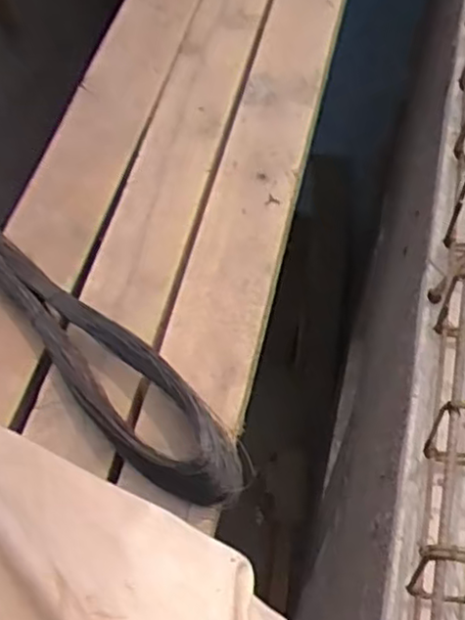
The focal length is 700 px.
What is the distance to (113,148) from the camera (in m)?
1.046

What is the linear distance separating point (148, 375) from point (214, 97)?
1.729ft

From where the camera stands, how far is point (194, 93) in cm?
109.6

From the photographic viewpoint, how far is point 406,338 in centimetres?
118.8

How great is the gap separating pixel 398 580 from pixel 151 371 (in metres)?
0.386

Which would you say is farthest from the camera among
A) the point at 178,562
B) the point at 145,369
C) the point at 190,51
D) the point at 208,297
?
the point at 190,51

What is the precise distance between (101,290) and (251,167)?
26.9 cm

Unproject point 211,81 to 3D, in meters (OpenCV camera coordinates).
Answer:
(-0.031, -0.352, 1.109)

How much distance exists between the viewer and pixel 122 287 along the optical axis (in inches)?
35.15

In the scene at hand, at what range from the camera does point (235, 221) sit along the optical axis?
92.0 cm

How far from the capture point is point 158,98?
103.5 centimetres

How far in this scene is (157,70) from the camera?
111.2cm

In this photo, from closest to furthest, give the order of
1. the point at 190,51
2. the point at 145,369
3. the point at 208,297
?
the point at 145,369 < the point at 208,297 < the point at 190,51

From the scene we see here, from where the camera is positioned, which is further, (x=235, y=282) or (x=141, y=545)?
(x=235, y=282)

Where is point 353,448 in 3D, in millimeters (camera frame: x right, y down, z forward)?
(327, 373, 1846)

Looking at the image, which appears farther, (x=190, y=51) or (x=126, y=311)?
(x=190, y=51)

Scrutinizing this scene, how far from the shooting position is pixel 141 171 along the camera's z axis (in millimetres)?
1007

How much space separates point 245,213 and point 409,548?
0.473 meters

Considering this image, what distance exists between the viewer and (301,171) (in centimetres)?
96.7

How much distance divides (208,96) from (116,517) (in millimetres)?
909

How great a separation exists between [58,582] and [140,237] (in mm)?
723

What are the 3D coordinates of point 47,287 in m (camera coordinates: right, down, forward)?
(-0.215, -0.026, 0.825)
